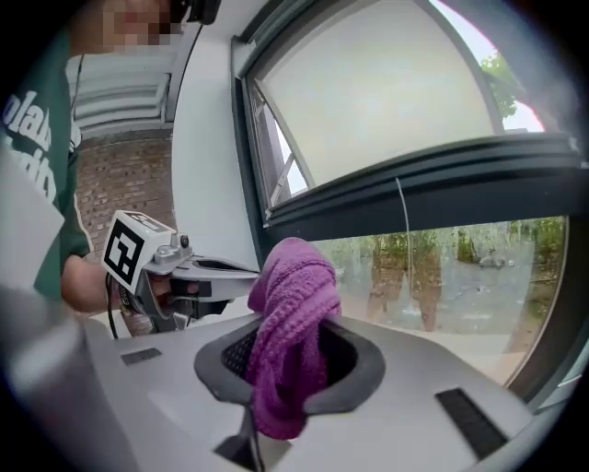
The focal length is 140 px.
<question>As seen in the photo, which lies farther from the camera: the spot at pixel (273, 218) or the spot at pixel (278, 127)?</question>
<answer>The spot at pixel (278, 127).</answer>
<question>Compute the depth of the spot at pixel (174, 299) in camera coordinates.</question>
<answer>12.0 cm.</answer>
<question>Please determine how far apart the spot at pixel (394, 127) and the spot at pixel (273, 218) are.</question>
<answer>45.4 cm.</answer>
<question>The spot at pixel (243, 214) is how far from the spot at pixel (174, 299)?</question>
<answer>38.8 cm.</answer>
<question>Camera-to-spot at pixel (366, 338) range?</question>
<answer>5.7 cm.</answer>
<question>How far from the spot at pixel (366, 338) is the spot at pixel (278, 127)?</question>
<answer>74.2 cm.</answer>
